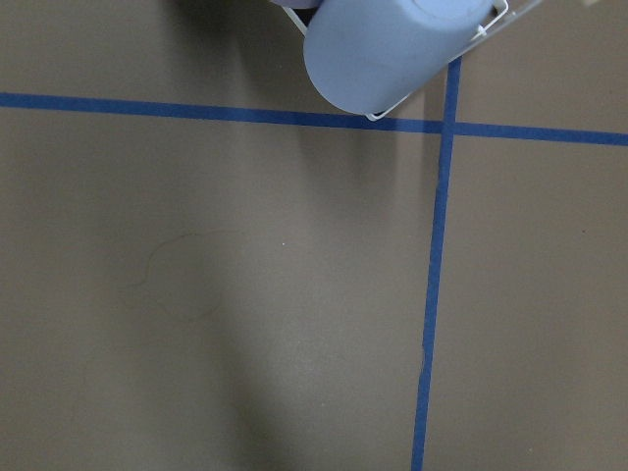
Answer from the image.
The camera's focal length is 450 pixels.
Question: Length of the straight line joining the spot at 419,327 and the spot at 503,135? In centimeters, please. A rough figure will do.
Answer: 17 cm

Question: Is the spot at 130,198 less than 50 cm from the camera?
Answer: Yes

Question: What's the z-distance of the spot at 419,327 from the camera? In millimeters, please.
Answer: 386 mm

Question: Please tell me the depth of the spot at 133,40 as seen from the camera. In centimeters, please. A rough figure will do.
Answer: 33 cm

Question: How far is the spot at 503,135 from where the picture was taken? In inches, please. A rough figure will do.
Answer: 15 in

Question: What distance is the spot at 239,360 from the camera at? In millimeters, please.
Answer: 374 mm

